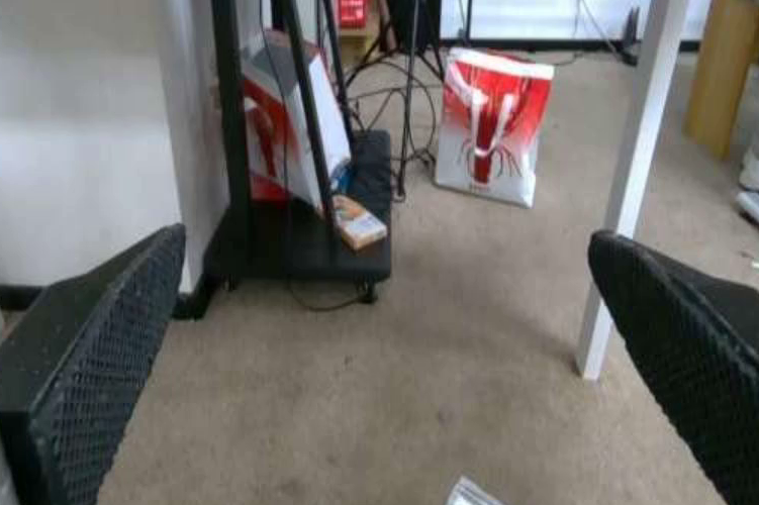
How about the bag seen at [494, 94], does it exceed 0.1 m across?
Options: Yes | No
Yes
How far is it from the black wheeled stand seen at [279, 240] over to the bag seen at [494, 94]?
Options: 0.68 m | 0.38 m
0.68 m
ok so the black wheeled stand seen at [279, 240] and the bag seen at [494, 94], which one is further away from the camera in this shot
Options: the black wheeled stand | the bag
the bag
